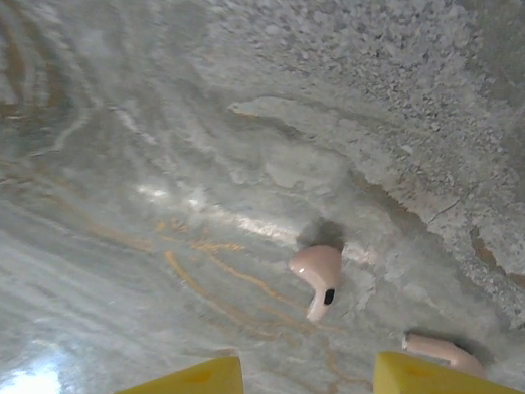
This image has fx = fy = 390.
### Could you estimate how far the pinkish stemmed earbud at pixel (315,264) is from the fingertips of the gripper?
0.039 meters

